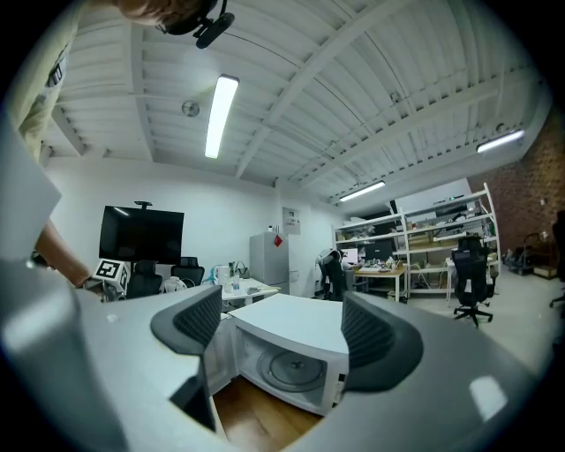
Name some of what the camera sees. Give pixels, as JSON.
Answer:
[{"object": "microwave", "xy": [298, 317]}]

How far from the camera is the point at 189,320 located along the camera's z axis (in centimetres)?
4.8

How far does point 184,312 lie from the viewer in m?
0.05

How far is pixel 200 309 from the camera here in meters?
0.06

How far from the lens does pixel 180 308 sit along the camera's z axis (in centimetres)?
4.6
